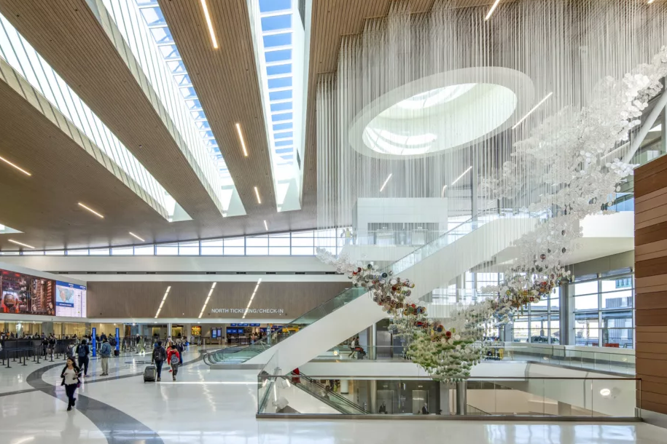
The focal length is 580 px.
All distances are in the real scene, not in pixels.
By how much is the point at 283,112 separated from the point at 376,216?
6787mm

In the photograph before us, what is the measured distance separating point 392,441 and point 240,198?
21477 millimetres

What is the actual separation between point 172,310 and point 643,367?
3446 centimetres

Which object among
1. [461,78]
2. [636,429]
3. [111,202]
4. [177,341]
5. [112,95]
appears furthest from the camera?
[177,341]

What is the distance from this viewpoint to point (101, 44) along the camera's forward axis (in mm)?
11661

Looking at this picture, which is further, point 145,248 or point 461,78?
point 145,248

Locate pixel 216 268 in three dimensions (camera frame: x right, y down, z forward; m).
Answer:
(-8.06, 3.23, 39.96)

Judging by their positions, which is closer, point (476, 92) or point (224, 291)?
point (476, 92)

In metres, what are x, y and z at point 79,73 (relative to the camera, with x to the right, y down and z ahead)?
(-5.63, -3.29, 12.90)

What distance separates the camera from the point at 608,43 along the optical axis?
34.6 ft

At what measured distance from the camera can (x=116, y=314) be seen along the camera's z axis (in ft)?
131

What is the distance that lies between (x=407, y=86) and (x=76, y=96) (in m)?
9.78

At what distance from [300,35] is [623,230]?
36.3ft

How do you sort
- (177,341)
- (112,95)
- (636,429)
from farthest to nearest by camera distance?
(177,341) → (112,95) → (636,429)

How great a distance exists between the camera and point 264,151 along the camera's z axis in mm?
20370

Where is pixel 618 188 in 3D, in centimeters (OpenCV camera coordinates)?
(701, -82, 1401)

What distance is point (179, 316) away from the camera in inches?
1578

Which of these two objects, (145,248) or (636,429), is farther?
(145,248)

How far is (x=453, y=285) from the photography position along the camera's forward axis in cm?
1948

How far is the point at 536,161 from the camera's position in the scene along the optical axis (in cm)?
1078

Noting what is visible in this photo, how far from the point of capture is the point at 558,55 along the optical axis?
10.8 metres

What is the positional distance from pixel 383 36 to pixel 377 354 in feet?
40.6

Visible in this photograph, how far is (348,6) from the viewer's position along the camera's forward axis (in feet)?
35.5
